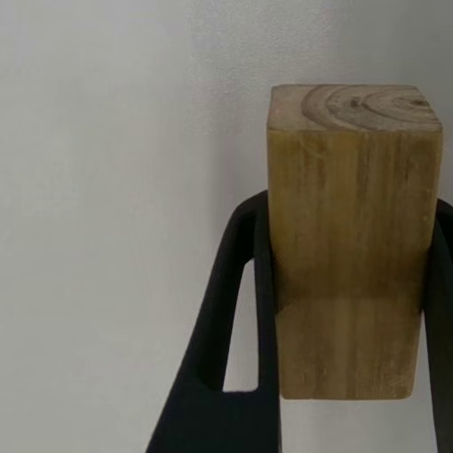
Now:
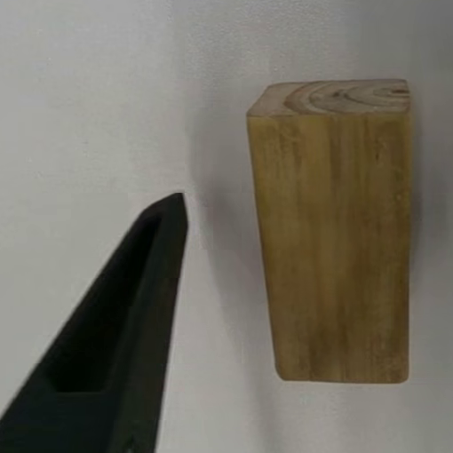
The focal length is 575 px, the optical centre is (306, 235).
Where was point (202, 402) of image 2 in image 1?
hidden
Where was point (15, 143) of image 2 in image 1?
[38, 170]
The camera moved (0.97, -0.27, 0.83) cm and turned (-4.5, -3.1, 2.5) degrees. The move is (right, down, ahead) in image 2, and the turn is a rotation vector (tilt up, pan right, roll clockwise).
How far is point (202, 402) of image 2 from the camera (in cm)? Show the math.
Same point in image 1: hidden, so can't triangulate
Estimated depth: about 17.1 cm
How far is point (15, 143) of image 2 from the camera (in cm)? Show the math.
Same point in image 1: (38, 170)
Lens distortion: small
Corrected for the turn = (38, 170) rotated by (4.5, 3.1, -2.5) degrees = (69, 137)
Parallax in x = 69 - 15 = 54 px
Pixels from centre = 69 - 306 = -237 px
Depth = (focal length * move right - pixels from centre * move ahead) / parallax = (575 * 0.97 - (-237) * 0.83) / 54 = (557.75 - (-196.71)) / 54 = 754.46 / 54 = 14.0 cm
